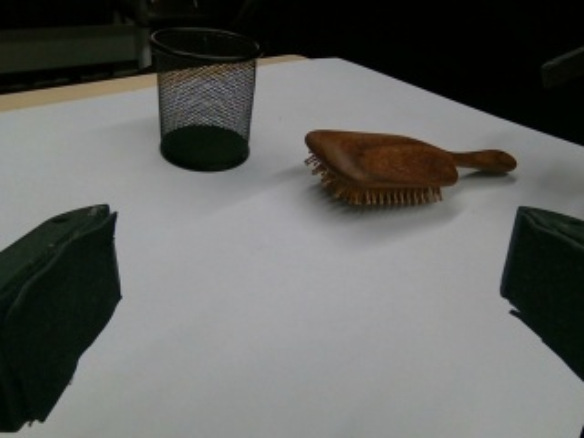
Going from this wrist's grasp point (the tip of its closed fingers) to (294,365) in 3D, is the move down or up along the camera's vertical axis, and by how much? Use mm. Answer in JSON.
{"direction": "down", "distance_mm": 75}

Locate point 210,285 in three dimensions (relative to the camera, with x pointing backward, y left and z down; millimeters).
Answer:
(-243, 50, 41)

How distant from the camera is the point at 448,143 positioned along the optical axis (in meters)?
0.473

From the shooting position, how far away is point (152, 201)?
30.1cm

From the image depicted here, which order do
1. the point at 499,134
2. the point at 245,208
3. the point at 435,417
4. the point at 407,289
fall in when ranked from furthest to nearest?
the point at 499,134 > the point at 245,208 > the point at 407,289 > the point at 435,417

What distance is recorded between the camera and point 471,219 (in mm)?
346

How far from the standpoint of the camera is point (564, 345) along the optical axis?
7.7 cm

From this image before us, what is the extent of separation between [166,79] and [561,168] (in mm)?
441

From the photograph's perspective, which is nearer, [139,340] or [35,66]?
[139,340]

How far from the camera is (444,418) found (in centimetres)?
19.6

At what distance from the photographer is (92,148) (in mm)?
351

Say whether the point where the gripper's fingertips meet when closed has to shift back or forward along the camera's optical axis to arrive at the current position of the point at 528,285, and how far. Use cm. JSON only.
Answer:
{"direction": "back", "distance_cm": 2.8}

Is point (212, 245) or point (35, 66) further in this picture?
point (35, 66)

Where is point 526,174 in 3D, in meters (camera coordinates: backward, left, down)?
(-0.436, -0.257, -0.049)

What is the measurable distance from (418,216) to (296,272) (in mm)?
135

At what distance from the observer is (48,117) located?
38.5 centimetres

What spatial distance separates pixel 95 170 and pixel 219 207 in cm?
11.2

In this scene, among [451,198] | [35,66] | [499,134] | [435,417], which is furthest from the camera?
[35,66]

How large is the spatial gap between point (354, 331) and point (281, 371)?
0.170 ft

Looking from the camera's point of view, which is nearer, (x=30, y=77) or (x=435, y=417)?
(x=435, y=417)

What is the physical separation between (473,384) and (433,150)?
0.652 feet

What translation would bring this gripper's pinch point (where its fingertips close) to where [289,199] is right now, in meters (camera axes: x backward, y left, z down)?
(-0.218, 0.010, -0.018)

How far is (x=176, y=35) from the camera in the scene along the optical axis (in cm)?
33.1

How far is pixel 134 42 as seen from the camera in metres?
1.759

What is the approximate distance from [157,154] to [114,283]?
294mm

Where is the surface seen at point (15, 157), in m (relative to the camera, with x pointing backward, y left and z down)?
(-0.322, 0.229, -0.051)

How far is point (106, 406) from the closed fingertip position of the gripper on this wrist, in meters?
0.139
